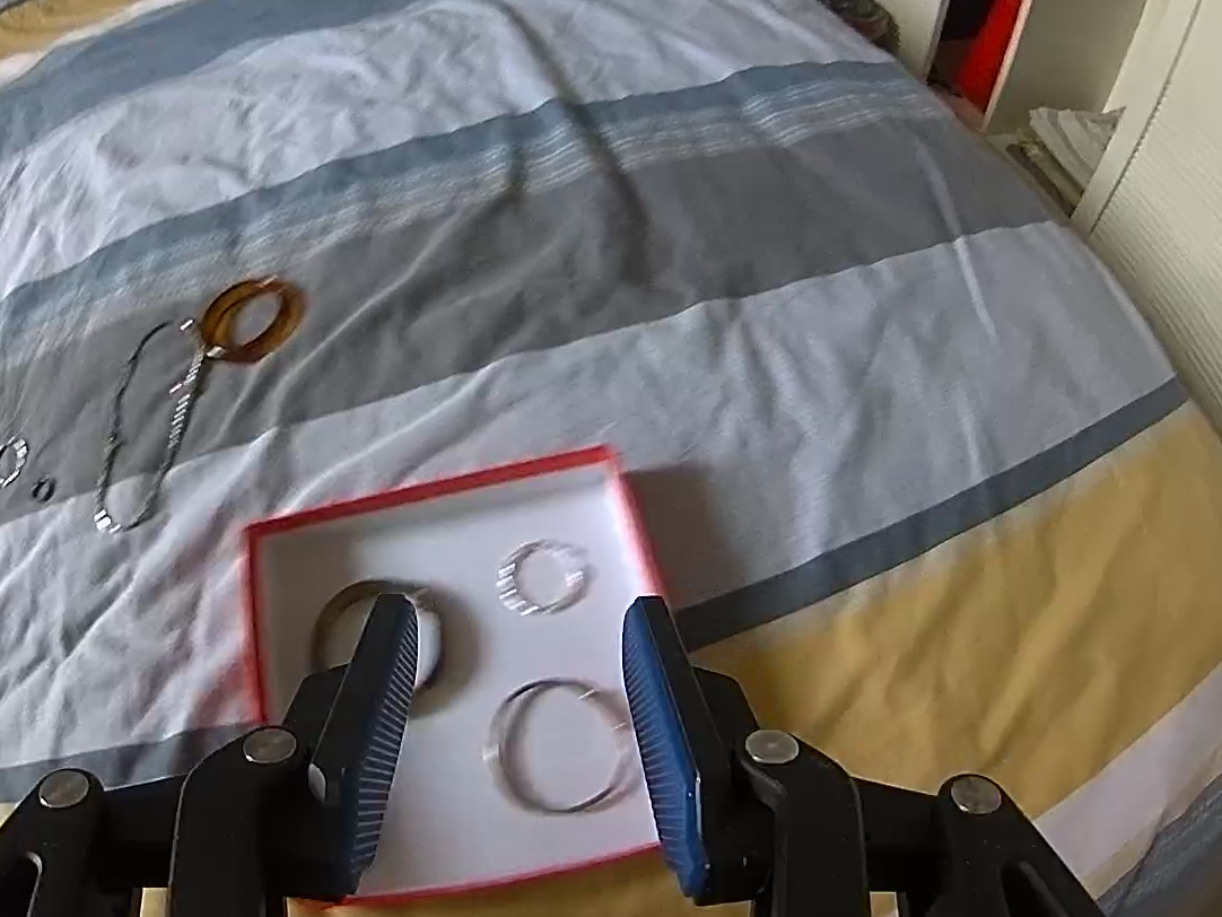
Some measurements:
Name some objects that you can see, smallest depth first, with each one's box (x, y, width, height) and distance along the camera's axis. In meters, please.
1. white box with red rim: [245, 446, 416, 454], 0.308 m
2. silver ring: [483, 678, 153, 137], 0.326 m
3. silver bracelet: [311, 579, 132, 113], 0.352 m
4. silver ring: [497, 540, 91, 77], 0.372 m
5. brown bangle: [197, 277, 108, 87], 0.482 m

